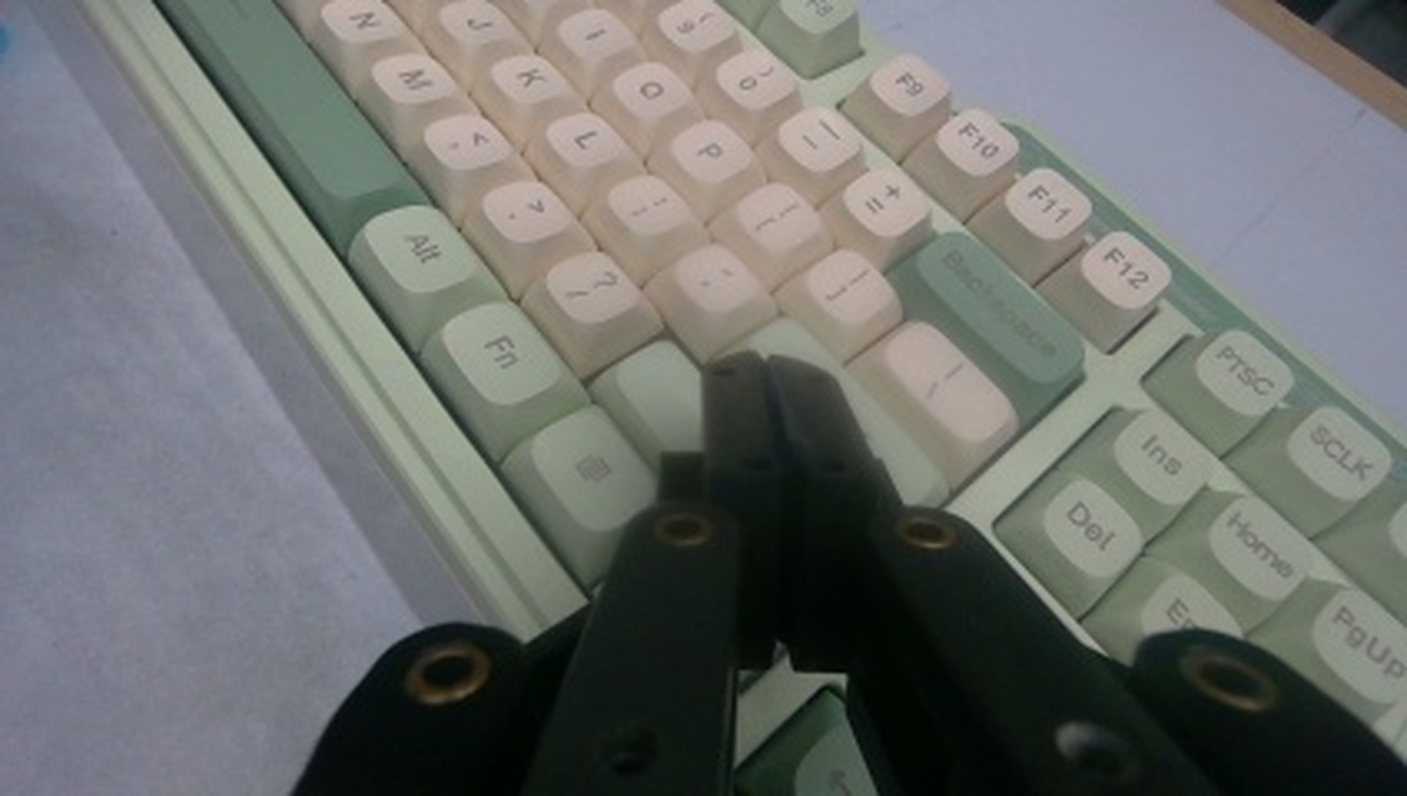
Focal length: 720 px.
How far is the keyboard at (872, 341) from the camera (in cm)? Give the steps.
Physical size ≈ 20.6 cm
Edge pixels: (252, 262), (1364, 405)
Size in pixels = √((1364 − 252)² + (405 − 262)²) = 1121 px
Distance from the camera = focal length × physical size ÷ size in pixels = 720 × 20.6 ÷ 1121 = 13.2 cm
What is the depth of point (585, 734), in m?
0.05
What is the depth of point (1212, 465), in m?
0.12
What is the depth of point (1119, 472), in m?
0.12
